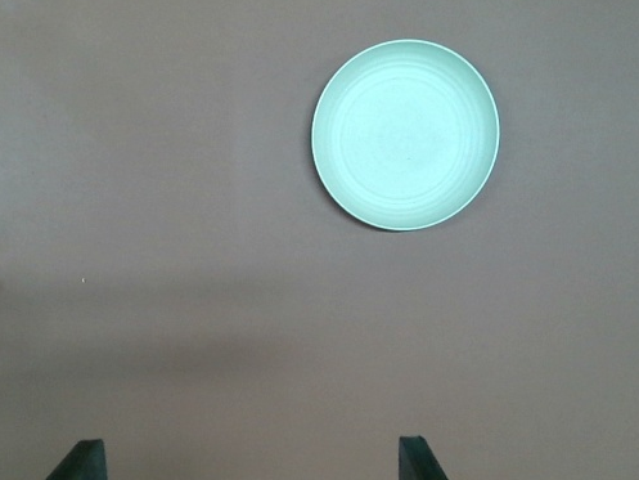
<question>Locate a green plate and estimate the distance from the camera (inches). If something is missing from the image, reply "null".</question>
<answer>(405,133), 24.8 inches</answer>
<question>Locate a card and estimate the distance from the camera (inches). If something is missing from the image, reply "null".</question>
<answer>null</answer>
